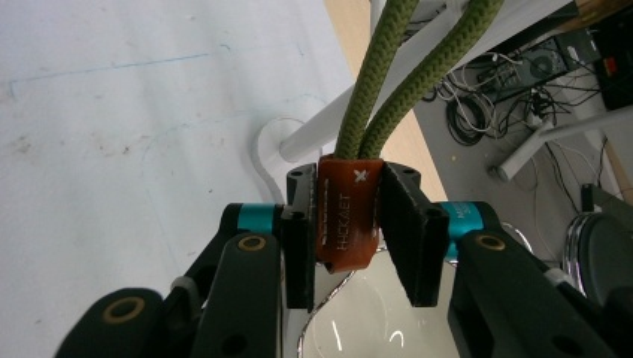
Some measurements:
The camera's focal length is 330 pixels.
<question>What's the depth of the point at x=38, y=49 in this frame?</question>
<answer>21cm</answer>
<question>Say which is nearer to the lens: the point at x=553, y=248 or the point at x=338, y=24.</question>
<answer>The point at x=338, y=24</answer>
<question>What's the straight distance from the point at x=465, y=148 over to the point at x=338, y=24?</question>
<answer>118cm</answer>
<question>Of the two, the point at x=284, y=161 and the point at x=465, y=148, which one is farther back?</question>
<answer>The point at x=465, y=148</answer>
